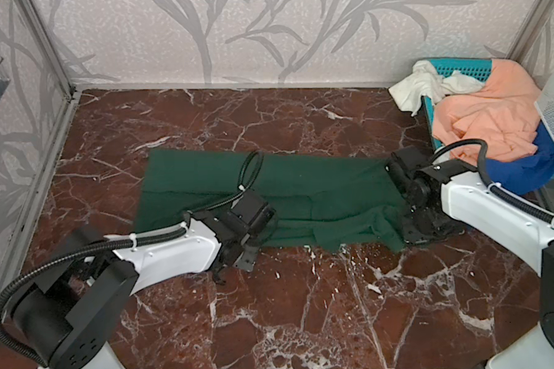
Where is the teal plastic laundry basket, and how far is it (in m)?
(482, 68), 1.167 m
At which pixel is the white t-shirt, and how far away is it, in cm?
(423, 85), 109.4 cm
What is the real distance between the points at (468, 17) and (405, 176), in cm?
59.3
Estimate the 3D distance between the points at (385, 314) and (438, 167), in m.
0.347
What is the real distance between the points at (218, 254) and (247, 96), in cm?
64.5
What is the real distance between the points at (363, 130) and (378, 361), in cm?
54.1
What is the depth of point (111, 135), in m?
1.143
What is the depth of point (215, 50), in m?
1.198
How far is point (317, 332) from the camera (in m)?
0.835
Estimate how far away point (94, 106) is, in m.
1.210
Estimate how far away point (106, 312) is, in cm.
46.5
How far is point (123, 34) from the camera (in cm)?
115.8
